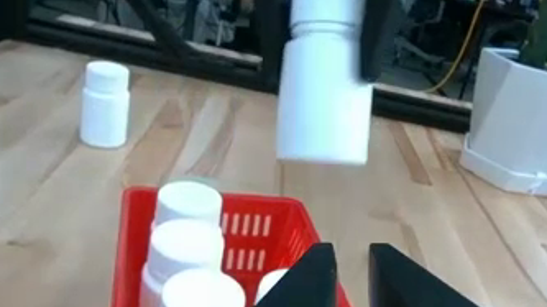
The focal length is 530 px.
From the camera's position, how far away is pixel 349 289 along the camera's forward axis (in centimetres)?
37.6

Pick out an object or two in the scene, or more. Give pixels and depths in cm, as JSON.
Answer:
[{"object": "bottle", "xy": [327, 76], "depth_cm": 21.3}]

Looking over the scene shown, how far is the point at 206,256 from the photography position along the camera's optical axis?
25.9cm

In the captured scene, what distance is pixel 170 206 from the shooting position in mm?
294

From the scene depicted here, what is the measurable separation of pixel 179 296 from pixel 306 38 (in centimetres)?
12.0

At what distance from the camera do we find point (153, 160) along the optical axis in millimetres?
506

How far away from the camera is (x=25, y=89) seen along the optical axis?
0.599m

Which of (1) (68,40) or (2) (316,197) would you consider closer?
(2) (316,197)

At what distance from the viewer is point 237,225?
0.352m

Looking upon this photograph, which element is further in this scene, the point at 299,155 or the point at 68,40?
the point at 68,40

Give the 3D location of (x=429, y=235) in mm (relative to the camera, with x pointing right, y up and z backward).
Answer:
(143, -75, -473)

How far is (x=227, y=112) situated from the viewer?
2.157 ft

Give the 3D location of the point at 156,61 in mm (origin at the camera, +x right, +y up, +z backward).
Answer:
(-158, 125, -753)

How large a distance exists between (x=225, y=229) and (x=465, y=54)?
3499 mm

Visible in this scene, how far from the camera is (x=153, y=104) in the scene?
633 millimetres

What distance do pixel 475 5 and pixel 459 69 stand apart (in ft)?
1.384

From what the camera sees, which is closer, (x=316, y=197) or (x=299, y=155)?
(x=299, y=155)

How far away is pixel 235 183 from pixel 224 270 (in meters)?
0.145
